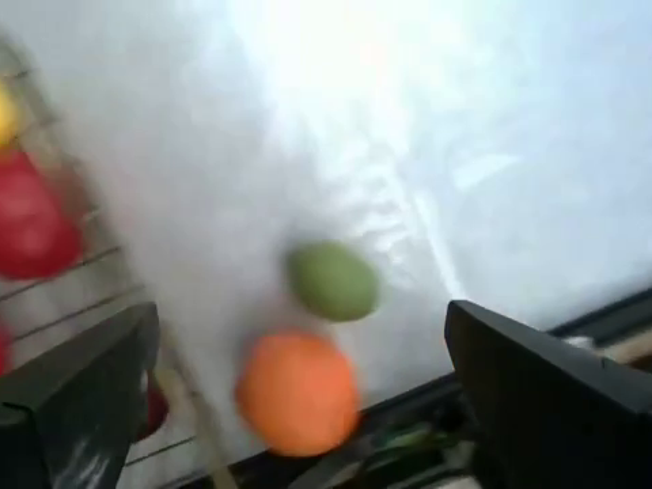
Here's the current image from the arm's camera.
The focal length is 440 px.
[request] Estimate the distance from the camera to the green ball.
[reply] Approx. 25.0 centimetres
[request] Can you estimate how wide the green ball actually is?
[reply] Approx. 5.4 centimetres
